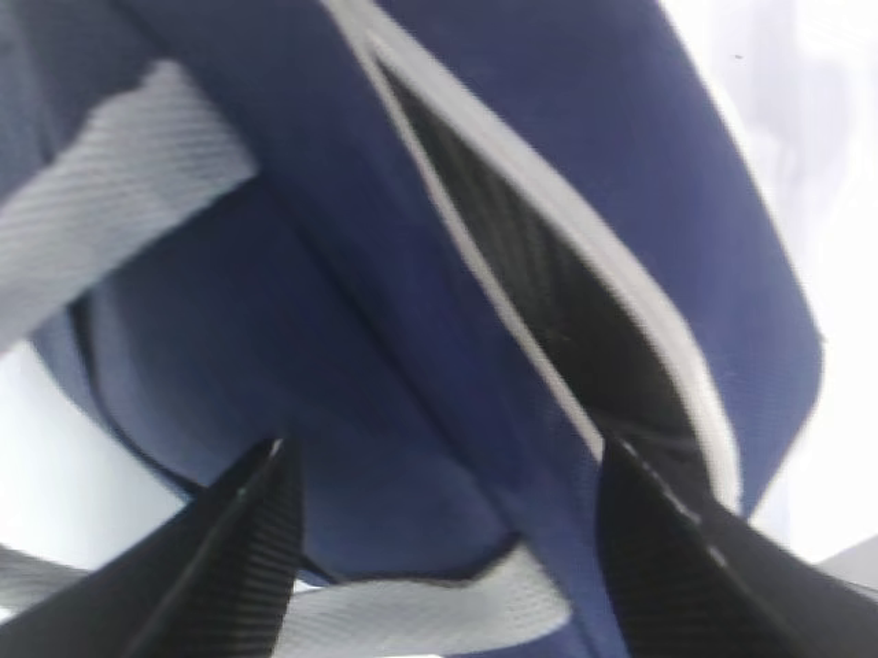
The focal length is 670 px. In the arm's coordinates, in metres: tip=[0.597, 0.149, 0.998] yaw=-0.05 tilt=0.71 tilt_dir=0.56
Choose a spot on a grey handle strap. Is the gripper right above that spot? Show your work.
Grey handle strap: at (427, 609)
Going straight down, the gripper lands at: (181, 390)
Offset right in the image ≈ 0.006 m
Offset up in the image ≈ -0.029 m
Image right, in the arm's axes = (cos(yaw), sin(yaw)) = (cos(-0.05), sin(-0.05)) = (0.999, -0.050)
Image up, in the arm's axes = (-sin(yaw), cos(yaw)) = (0.050, 0.999)
Move = offset right × image right + offset up × image up = 0.006 × (0.999, -0.050) + (-0.029) × (0.050, 0.999) = (0.005, -0.029) m
Target = tip + move = (0.597, 0.149) + (0.005, -0.029) = (0.602, 0.120) m
Distance to move = √(0.005² + (-0.029)²) = 0.029 m
Lined up (within 0.02 m)? 0.029 ≥ 0.02, so no
